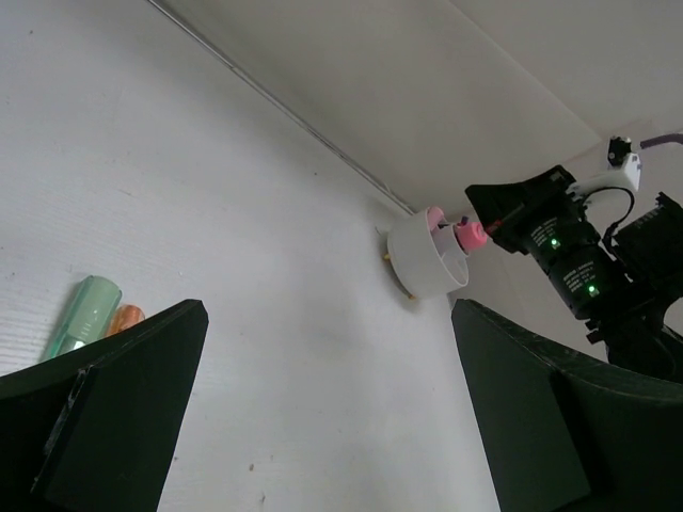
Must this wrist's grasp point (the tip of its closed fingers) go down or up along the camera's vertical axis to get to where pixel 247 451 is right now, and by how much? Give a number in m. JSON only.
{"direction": "down", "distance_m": 0.139}

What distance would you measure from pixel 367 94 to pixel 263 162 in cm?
24.9

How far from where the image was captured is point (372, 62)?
0.62 m

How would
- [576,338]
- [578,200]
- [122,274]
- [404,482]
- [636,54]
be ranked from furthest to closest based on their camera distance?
[576,338] → [636,54] → [404,482] → [578,200] → [122,274]

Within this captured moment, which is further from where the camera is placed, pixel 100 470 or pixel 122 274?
pixel 122 274

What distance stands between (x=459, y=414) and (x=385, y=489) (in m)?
0.28

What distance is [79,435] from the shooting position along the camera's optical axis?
0.266ft

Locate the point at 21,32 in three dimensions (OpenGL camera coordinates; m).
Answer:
(-0.252, 0.180, -0.325)

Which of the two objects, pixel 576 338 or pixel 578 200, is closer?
pixel 578 200

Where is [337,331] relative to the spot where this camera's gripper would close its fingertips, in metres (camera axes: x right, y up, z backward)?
(-0.002, -0.069, -0.364)

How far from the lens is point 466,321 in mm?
141

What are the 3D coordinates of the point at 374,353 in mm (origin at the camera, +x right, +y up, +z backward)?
(40, -123, -561)

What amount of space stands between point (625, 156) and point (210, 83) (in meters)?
0.46

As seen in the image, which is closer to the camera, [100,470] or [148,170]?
[100,470]

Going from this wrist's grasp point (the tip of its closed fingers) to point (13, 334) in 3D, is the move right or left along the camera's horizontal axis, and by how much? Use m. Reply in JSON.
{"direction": "left", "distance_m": 0.188}

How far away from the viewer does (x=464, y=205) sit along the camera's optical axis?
99.2cm

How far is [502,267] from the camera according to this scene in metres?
0.92

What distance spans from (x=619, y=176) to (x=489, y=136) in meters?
0.44

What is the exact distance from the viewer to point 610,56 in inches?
25.97

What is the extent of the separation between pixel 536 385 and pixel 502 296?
2.840ft

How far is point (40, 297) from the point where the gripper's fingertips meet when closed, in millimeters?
217

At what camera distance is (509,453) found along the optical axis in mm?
102

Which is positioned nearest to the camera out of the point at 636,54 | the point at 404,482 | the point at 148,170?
the point at 148,170

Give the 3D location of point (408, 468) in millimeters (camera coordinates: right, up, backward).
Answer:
(79, -257, -517)

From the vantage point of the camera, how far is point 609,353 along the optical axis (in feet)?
1.16

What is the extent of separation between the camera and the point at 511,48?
0.63 metres

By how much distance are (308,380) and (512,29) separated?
56.5cm
